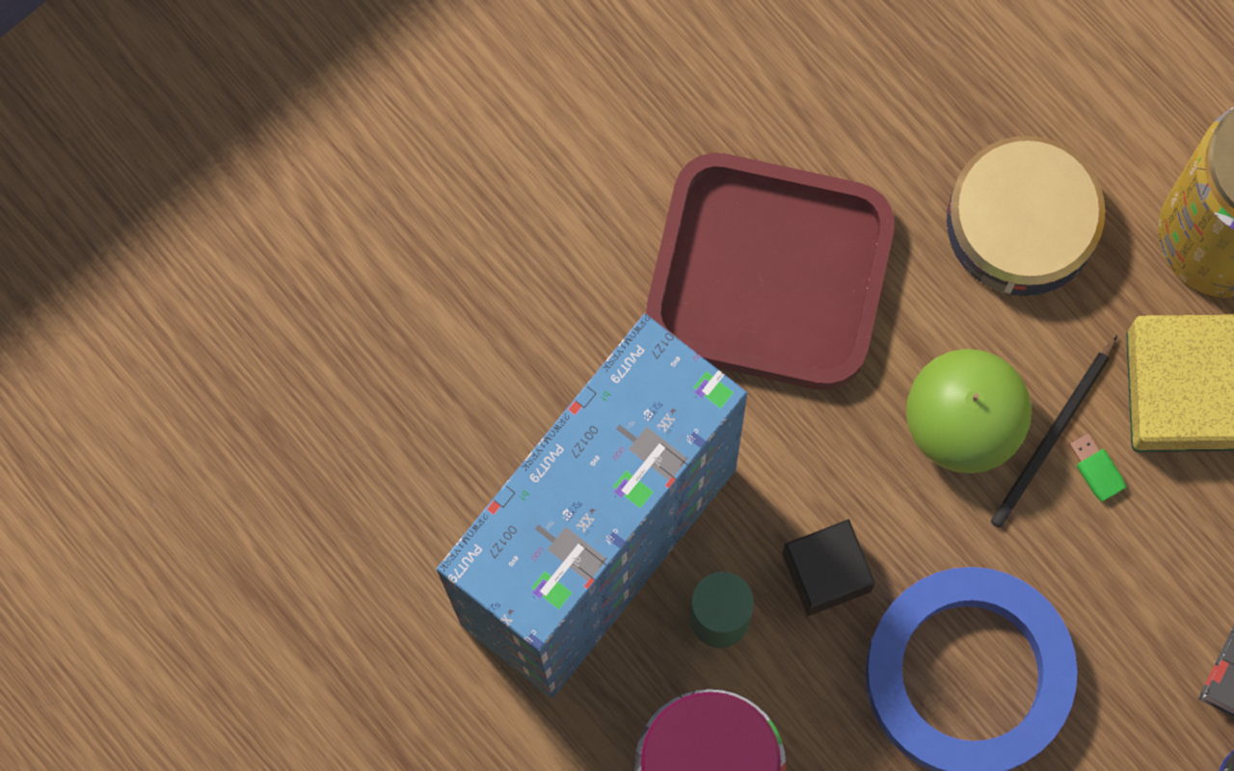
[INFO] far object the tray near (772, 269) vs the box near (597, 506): the tray
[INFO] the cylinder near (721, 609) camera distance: 166 cm
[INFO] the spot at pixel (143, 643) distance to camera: 173 cm
